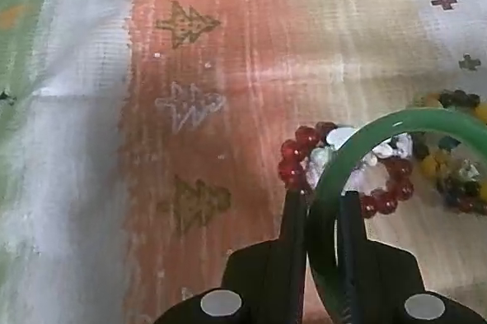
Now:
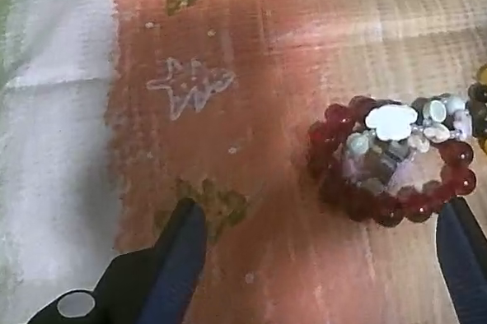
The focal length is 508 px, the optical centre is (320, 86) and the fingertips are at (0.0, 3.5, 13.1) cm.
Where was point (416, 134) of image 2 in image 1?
[367, 151]
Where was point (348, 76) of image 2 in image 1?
[314, 105]
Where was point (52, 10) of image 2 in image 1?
[73, 35]
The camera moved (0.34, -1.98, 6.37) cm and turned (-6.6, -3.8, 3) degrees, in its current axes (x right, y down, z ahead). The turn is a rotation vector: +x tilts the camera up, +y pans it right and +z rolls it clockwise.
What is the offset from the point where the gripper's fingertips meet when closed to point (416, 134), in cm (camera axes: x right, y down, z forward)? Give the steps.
In image 1: (367, 151)
Lens distortion: small
With the camera's turn undone = (367, 151) rotated by (6.6, 3.8, -3) degrees = (403, 89)
Disparity in y = 89 - 134 = -45 px
Pixels from centre = 89 - 86 = 3 px
Depth = (focal length * move down - pixels from centre * move ahead) / disparity = (508 * (-1.98) - 3 * 6.37) / (-45) = (-1005.84 - 19.11) / (-45) = -1024.95 / (-45) = 22.8 cm
Right of the camera = (x - centre x) * depth / focal length = (416 - 320) * 22.8 / 508 = 4.3 cm
Down from the camera = (y - centre y) * depth / focal length = (134 - 86) * 22.8 / 508 = 2.2 cm
From the fingertips = (right, down, depth) - fingertips = (4.3, 2.2, 22.8) - (0.0, 3.5, 13.1) = (4.3, -1.3, 9.7) cm
Between the fingers? no
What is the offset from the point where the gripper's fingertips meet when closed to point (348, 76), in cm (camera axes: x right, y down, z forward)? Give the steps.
In image 1: (314, 105)
Lens distortion: small
With the camera's turn undone = (314, 105) rotated by (6.6, 3.8, -3) degrees = (347, 46)
Disparity in y = 46 - 76 = -30 px
Pixels from centre = 46 - 86 = -40 px
Depth = (focal length * move down - pixels from centre * move ahead) / disparity = (508 * (-1.98) - (-40) * 6.37) / (-30) = (-1005.84 - (-254.8)) / (-30) = -751.04 / (-30) = 25.0 cm
Right of the camera = (x - centre x) * depth / focal length = (348 - 320) * 25.0 / 508 = 1.4 cm
Down from the camera = (y - centre y) * depth / focal length = (76 - 86) * 25.0 / 508 = -0.5 cm
From the fingertips = (right, down, depth) - fingertips = (1.4, -0.5, 25.0) - (0.0, 3.5, 13.1) = (1.4, -4.0, 11.9) cm
Between the fingers? no
